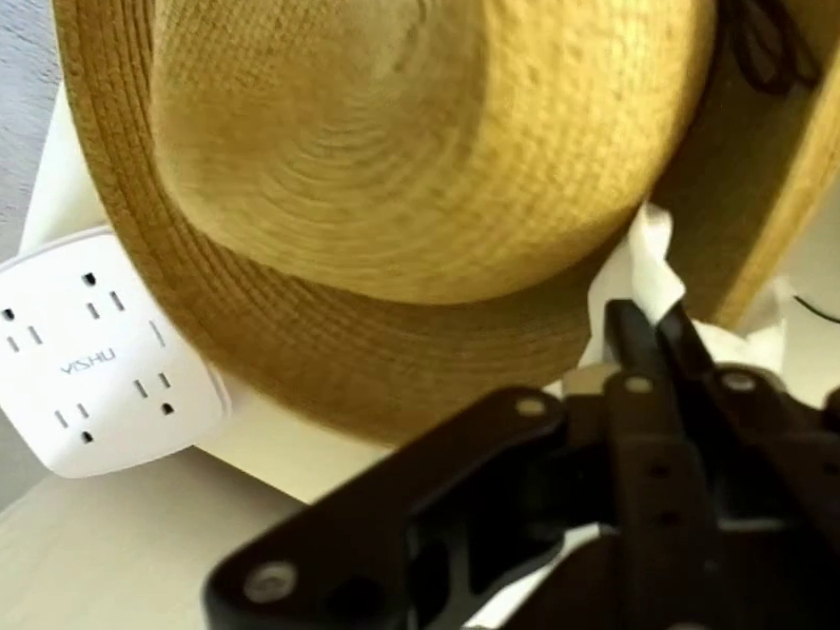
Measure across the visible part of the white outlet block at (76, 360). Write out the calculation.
Real size: about 10.2 cm
Edges: (3, 263), (152, 460)
Size in the image = sqrt((152 - 3)^2 + (460 - 263)^2) = 247 px
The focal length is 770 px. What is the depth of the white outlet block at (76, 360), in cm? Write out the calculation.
Distance = focal length * real size / size in the image = 770 * 10.2 / 247 = 31.8 cm
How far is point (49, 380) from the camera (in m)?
0.330
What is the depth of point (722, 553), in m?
0.082
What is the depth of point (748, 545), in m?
0.093
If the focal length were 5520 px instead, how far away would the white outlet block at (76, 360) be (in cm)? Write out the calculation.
Distance = focal length * real size / size in the image = 5520 * 10.2 / 247 = 228.0 cm
